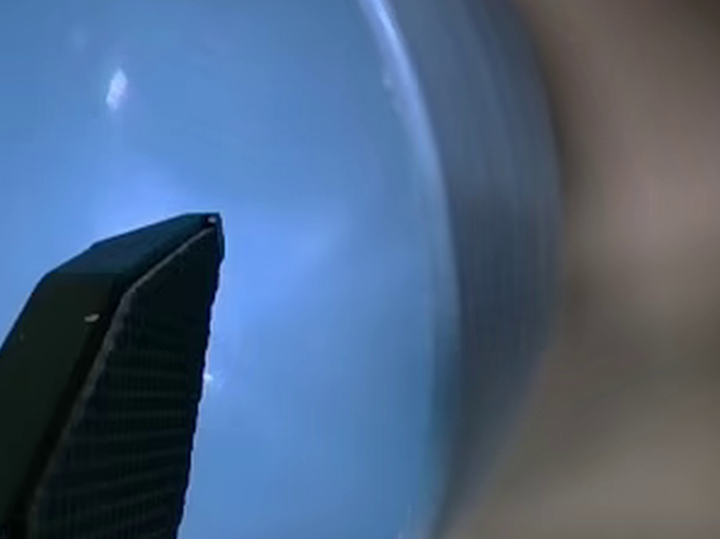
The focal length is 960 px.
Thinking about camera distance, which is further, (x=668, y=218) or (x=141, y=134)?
(x=141, y=134)

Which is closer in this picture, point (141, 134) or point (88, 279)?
point (88, 279)

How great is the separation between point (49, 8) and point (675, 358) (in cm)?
13.2

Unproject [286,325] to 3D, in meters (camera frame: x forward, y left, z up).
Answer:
(0.193, 0.014, -0.011)

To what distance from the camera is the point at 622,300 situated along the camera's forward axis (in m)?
0.141

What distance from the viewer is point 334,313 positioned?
0.184 m

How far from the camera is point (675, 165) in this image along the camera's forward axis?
13.0cm

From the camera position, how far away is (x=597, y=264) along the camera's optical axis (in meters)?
0.143

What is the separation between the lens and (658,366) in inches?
5.47

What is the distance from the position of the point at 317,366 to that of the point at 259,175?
0.127 feet

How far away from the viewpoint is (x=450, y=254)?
94 mm

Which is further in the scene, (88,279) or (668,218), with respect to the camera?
(668,218)

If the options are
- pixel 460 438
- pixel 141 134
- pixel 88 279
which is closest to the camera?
pixel 88 279

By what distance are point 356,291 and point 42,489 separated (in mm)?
117

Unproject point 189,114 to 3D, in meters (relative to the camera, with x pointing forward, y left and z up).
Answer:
(0.191, 0.034, 0.031)

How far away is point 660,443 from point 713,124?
4.8 cm

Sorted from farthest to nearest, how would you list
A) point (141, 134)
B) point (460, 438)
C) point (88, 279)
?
1. point (141, 134)
2. point (460, 438)
3. point (88, 279)

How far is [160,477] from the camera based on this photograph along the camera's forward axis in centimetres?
8.5

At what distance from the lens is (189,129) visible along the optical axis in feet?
0.631

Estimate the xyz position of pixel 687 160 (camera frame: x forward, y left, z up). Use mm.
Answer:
(128, -45, 15)

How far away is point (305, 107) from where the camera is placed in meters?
0.177

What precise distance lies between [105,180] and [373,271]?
0.062 m
